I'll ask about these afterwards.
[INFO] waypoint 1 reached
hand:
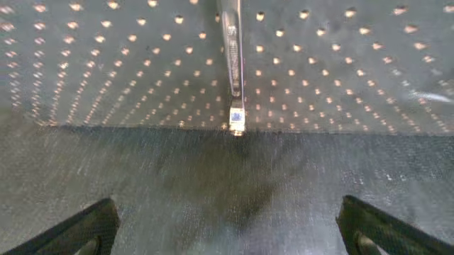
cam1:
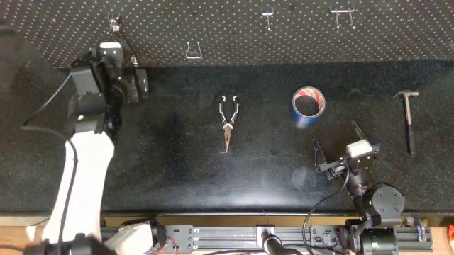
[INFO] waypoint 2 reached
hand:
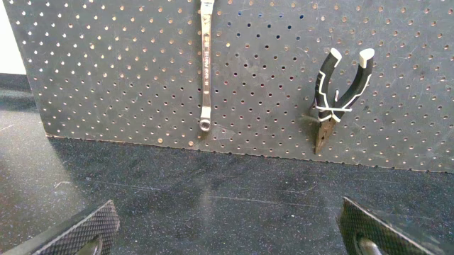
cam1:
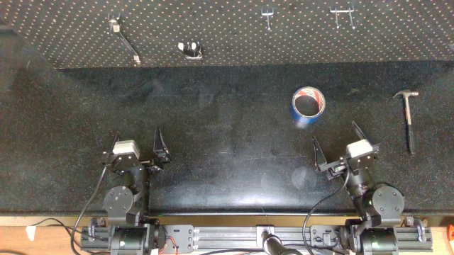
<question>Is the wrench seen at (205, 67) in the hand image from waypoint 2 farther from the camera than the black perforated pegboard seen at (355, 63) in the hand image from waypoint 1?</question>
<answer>yep</answer>
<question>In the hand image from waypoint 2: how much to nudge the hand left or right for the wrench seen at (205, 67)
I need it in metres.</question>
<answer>0.039 m left</answer>
